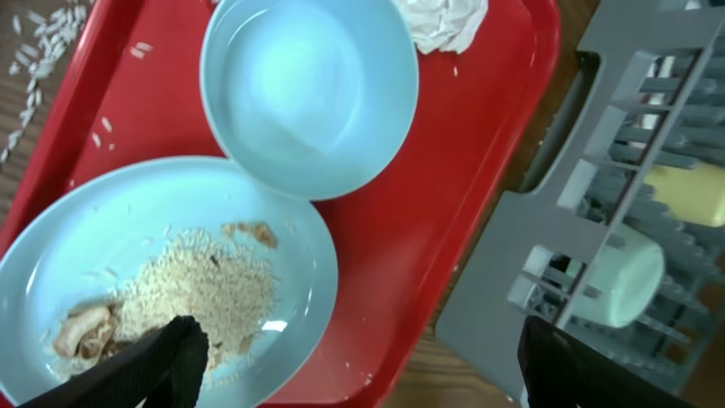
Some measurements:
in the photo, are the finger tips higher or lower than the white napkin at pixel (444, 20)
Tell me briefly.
The finger tips are lower in the photo.
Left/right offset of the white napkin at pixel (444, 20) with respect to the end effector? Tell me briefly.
Best guess: 5.6 centimeters to the right.
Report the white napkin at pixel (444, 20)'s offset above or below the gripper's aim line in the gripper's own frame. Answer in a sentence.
Shift 7.5 centimeters up.
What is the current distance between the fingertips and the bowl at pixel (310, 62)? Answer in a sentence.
It's 18.1 centimeters.
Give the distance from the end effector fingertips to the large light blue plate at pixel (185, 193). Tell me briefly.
Looks like 15.8 centimeters.
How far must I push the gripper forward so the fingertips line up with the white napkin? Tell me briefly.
20.8 centimeters forward.
